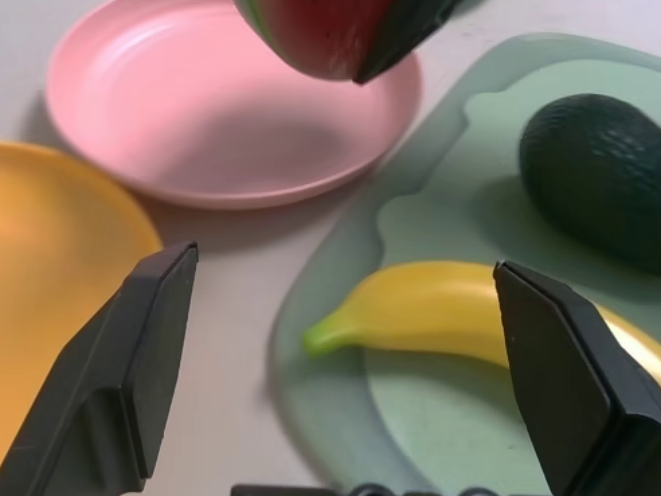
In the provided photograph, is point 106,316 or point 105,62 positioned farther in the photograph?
point 105,62

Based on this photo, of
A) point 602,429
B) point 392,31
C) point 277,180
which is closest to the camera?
point 602,429

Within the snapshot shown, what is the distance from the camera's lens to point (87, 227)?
231 mm

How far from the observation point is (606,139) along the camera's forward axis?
0.636ft

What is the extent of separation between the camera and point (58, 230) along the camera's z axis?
0.776 feet

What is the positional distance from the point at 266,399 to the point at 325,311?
0.137 ft

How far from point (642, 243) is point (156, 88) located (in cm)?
24.3

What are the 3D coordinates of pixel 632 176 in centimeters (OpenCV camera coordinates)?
(10.6, -2.5, 19.1)

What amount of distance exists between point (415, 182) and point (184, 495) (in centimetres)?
16.3

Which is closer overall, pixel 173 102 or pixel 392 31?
pixel 392 31

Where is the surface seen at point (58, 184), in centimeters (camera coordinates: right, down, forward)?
(-12.5, -2.9, 23.7)

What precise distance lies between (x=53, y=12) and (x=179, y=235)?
228mm

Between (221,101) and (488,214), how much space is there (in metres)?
0.150

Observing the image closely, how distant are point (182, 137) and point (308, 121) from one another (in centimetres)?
6.5

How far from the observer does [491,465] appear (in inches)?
7.07

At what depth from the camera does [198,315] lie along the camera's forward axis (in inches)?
8.40

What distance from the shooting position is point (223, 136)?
267 mm

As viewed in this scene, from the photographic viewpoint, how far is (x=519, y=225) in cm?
23.6

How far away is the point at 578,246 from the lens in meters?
0.231

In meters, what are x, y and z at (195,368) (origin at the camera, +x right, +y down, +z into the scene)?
(-0.052, 0.046, 0.200)

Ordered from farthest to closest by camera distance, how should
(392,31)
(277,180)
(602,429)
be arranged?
(277,180)
(392,31)
(602,429)

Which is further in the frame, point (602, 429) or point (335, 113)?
point (335, 113)

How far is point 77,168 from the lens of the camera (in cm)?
23.3
